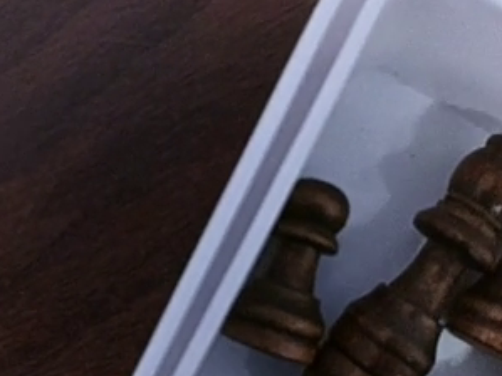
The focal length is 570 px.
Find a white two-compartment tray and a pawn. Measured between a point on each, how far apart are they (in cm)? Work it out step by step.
White two-compartment tray: pixel (432, 49), depth ~ 7.6 cm
Pawn: pixel (276, 318), depth ~ 8.6 cm
Gap across the image ~ 4.5 cm
Depth gap = 8.6 - 7.6 = 1.0 cm
Total distance = sqrt(gap across the image**2 + depth gap**2) = sqrt(4.5**2 + 1.0**2) = 4.6 cm
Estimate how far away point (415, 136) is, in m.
0.09
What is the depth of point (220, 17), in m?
0.10
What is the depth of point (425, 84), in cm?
8.9
